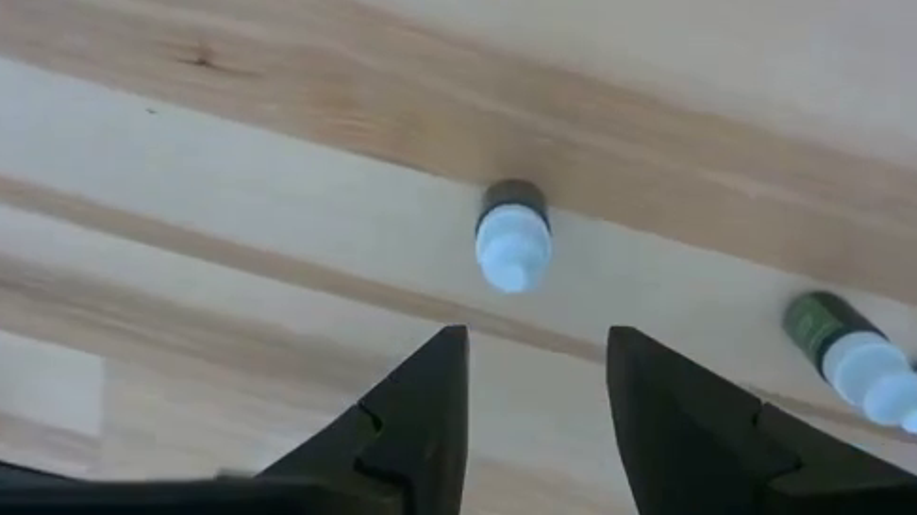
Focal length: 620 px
<question>wrist view, how much up or down to line the jaws with the upright dark bottle @ (514, 236)?</question>
<answer>0.2 in up</answer>
<question>Guess how far the upright dark bottle @ (514, 236) is from the lens.</question>
<answer>5.7 in</answer>
<question>how far sideways is the upright dark bottle @ (514, 236) from the tool tip</question>
<answer>0.1 in left</answer>
